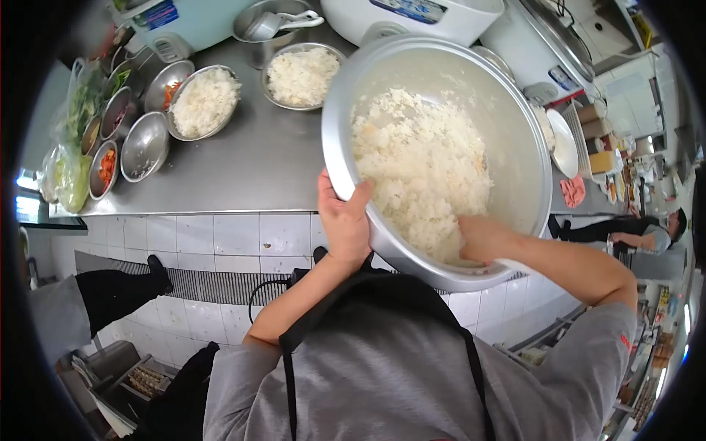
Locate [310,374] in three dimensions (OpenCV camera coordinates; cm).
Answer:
(-5.1, 14.7, 17.1)

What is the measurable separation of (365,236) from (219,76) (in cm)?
41.1

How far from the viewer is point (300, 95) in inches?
13.51

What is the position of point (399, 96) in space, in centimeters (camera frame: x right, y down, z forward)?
(7.6, -26.1, 43.6)

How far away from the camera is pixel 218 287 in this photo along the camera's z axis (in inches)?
43.88

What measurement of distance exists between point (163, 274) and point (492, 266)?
170.7 centimetres

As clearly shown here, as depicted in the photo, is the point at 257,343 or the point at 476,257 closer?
the point at 257,343

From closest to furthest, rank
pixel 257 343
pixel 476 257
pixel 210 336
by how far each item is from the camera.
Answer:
1. pixel 257 343
2. pixel 476 257
3. pixel 210 336

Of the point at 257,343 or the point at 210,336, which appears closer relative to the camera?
the point at 257,343

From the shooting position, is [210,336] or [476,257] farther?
[210,336]

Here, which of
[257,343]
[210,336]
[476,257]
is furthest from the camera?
[210,336]

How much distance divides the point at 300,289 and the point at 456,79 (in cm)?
50.9

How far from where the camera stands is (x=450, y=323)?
229mm

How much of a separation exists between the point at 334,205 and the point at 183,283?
1.457m

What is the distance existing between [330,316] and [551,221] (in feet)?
7.652

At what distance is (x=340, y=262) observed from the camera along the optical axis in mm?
254

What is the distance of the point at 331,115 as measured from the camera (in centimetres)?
26.2

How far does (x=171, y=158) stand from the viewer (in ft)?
1.170

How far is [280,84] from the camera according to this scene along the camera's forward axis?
34.5 cm

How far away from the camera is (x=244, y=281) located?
116.7 cm

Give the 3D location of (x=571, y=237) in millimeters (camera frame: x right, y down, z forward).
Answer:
(2364, 225, 1752)

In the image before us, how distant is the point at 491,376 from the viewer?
13.8 centimetres

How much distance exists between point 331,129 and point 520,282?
2041 millimetres
